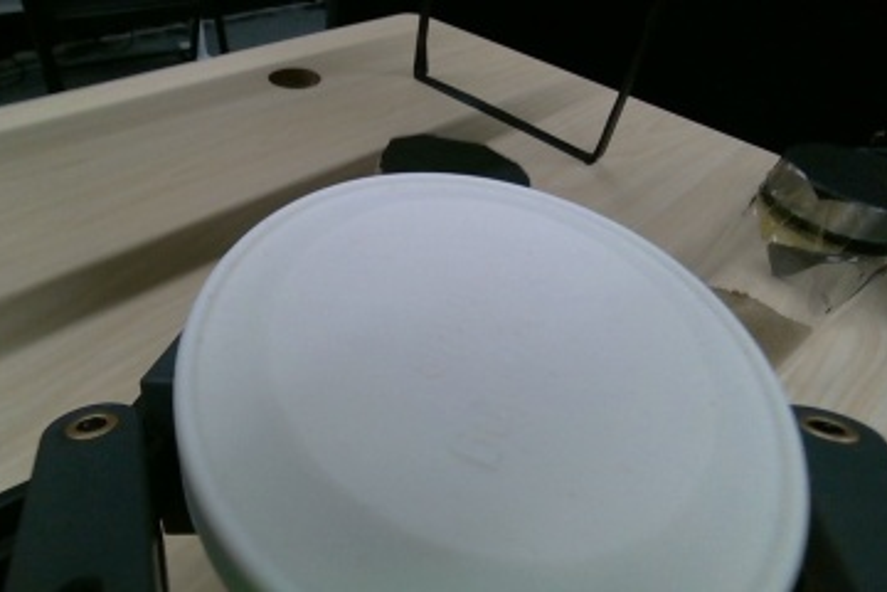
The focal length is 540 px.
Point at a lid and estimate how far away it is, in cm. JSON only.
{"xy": [479, 403], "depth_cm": 6.9}
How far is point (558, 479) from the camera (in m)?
0.06
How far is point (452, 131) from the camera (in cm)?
44.6
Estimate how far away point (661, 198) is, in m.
0.40
